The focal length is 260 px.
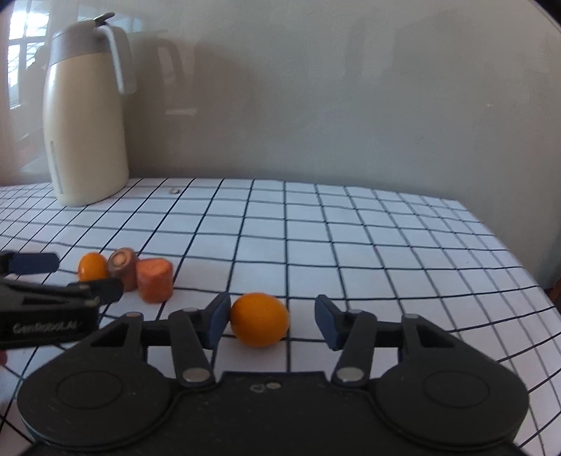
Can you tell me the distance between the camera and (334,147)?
1.286ft

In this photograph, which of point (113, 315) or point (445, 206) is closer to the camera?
point (113, 315)

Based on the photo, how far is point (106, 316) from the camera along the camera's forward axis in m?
0.167

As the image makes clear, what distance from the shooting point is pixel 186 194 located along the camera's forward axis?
350 mm

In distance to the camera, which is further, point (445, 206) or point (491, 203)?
point (491, 203)

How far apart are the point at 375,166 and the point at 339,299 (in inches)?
11.29

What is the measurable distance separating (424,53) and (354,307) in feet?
1.332

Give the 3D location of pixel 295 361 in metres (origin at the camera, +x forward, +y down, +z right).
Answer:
(0.156, 0.079, 0.013)

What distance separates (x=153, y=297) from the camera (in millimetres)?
183

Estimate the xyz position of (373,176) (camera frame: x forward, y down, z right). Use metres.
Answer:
(0.415, -0.105, 0.167)

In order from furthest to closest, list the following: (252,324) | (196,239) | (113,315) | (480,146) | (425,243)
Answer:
1. (480,146)
2. (425,243)
3. (196,239)
4. (113,315)
5. (252,324)

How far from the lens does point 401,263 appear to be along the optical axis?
24.8 cm

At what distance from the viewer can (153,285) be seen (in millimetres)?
180

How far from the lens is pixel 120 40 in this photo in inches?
8.48

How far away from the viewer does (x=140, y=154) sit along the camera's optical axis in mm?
395

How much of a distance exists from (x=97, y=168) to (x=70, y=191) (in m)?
0.054

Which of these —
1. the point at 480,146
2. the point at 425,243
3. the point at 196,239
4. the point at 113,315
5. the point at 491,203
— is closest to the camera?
the point at 113,315

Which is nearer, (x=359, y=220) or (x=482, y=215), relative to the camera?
(x=359, y=220)

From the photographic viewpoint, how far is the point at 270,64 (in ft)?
1.061

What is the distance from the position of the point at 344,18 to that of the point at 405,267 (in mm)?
360

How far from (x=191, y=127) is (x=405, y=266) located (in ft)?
1.176

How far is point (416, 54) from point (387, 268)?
0.347 metres

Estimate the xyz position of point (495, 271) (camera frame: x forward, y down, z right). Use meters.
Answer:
(0.240, 0.041, 0.277)
